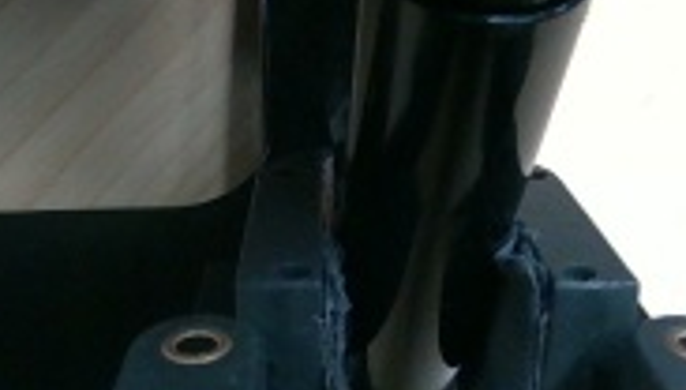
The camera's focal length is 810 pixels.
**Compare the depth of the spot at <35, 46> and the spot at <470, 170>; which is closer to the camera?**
spot at <470, 170>

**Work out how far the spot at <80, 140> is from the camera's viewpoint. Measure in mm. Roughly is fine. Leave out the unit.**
143

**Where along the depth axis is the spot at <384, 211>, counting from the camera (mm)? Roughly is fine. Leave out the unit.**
82

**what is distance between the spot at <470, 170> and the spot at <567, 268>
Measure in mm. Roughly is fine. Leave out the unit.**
15

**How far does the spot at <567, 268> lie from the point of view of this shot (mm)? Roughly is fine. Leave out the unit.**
81

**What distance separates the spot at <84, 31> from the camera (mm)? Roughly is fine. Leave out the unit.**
159

